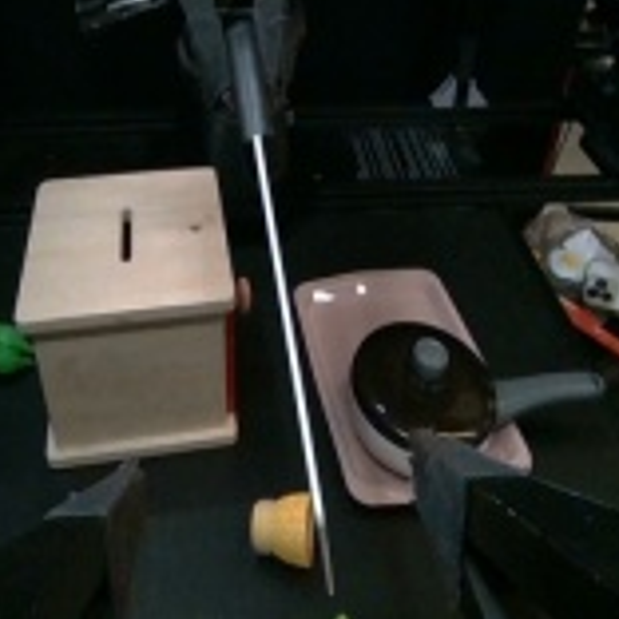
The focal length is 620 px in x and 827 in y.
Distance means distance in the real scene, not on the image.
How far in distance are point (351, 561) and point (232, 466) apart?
0.102 meters

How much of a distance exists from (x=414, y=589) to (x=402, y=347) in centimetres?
13.8

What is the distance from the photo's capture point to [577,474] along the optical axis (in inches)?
18.43

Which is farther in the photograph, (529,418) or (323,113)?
(323,113)

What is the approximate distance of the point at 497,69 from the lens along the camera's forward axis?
0.812 m

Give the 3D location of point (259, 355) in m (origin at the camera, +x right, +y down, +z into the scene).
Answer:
(-0.042, 0.030, 0.526)

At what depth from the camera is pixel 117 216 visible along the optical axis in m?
0.457

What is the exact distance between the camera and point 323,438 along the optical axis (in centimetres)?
47.2

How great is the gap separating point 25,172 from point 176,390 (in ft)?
1.213

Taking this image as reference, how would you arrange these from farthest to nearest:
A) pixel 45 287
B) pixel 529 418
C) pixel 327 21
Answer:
pixel 327 21
pixel 529 418
pixel 45 287

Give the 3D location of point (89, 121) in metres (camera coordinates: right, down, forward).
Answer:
(-0.264, -0.169, 0.742)

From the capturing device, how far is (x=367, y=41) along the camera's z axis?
773mm

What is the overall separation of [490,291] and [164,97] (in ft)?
1.380

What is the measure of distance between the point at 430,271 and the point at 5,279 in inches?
15.88

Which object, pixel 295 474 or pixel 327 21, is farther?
pixel 327 21

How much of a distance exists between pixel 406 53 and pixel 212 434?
1.602 ft

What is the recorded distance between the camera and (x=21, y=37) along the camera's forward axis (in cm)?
70.0

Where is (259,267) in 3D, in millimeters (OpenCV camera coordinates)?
(-48, -29, 601)

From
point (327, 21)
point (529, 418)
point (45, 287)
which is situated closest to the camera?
point (45, 287)

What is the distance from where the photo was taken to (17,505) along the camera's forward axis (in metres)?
0.412

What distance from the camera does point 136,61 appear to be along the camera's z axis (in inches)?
28.90

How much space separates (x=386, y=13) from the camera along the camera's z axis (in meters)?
0.762
